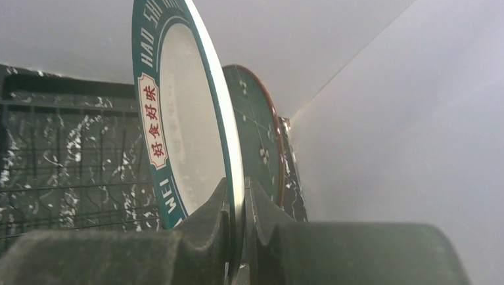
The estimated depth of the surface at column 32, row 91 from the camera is 21 in.
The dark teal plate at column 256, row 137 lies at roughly 11 in from the camera.
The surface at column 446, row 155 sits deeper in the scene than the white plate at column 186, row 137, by 11 in.
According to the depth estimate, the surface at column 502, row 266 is 17 in from the camera.
